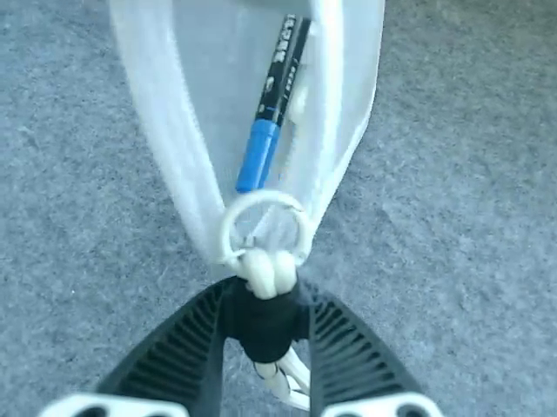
depth order the point at column 491, row 190 vs the point at column 461, row 401 - farther = the point at column 491, row 190
nearer of the point at column 122, row 136 and the point at column 403, row 296 = the point at column 403, row 296
the point at column 378, row 151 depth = 26.5 cm
the point at column 404, row 243 z distance from camera = 23.3 cm
camera-to-point at column 365, row 189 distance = 25.0 cm
the point at column 378, row 151 to the point at column 491, row 190 straight line = 7.5 cm
